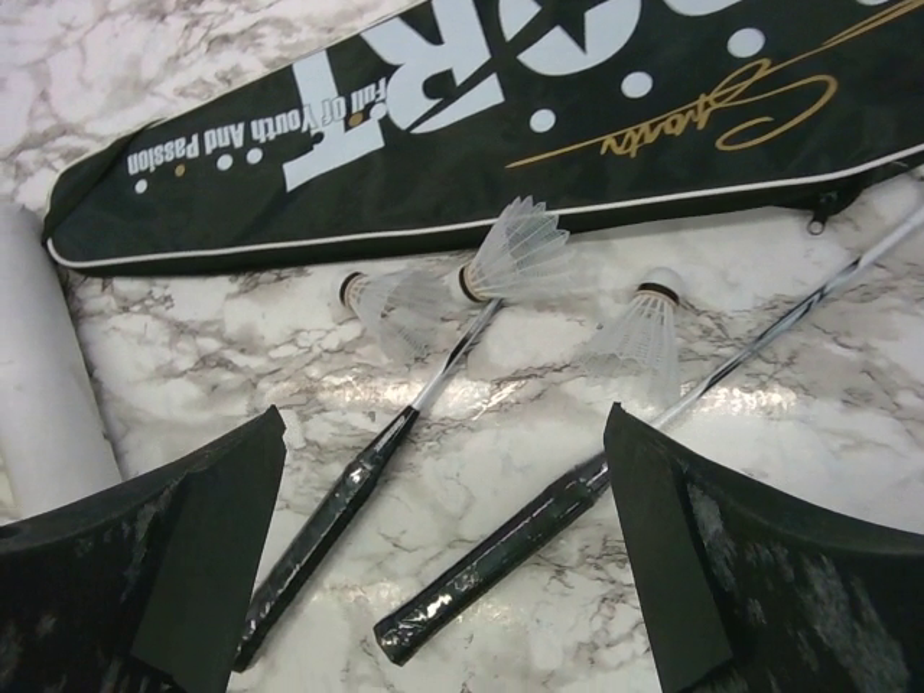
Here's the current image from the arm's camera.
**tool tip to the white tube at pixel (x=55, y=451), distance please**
14.6 in.

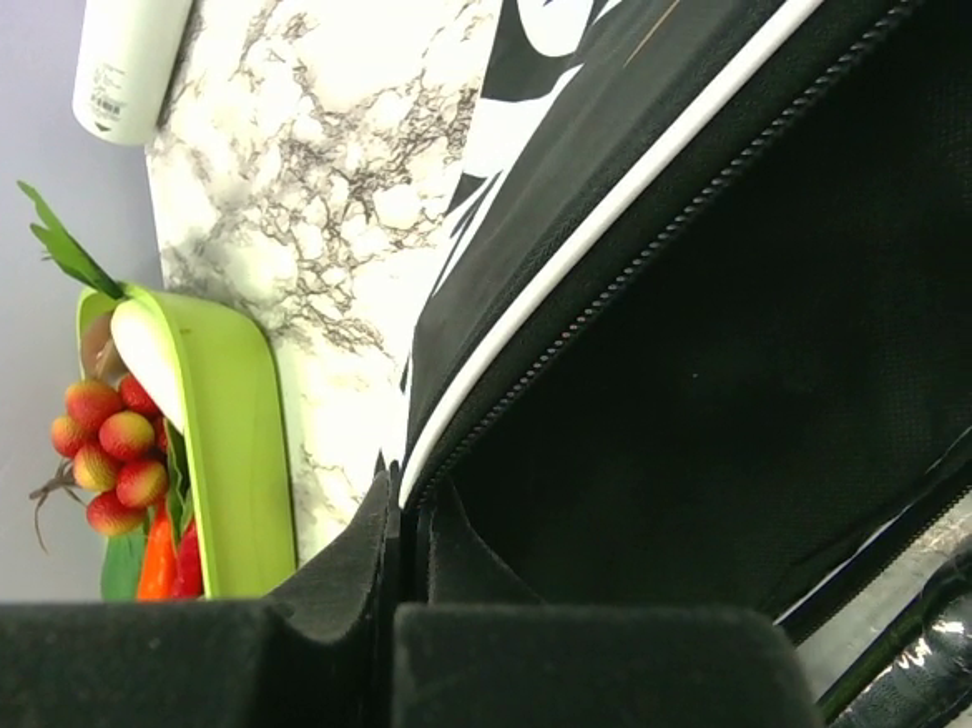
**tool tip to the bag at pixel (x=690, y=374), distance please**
4.3 in.

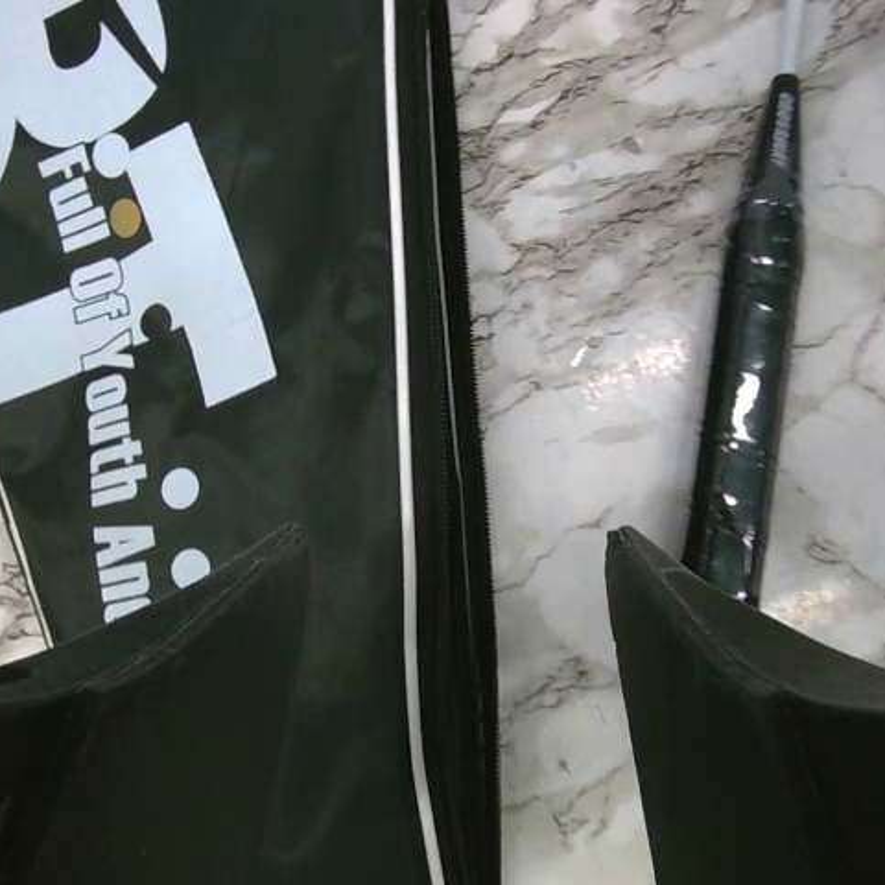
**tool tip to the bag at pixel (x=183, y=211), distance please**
5.6 in.

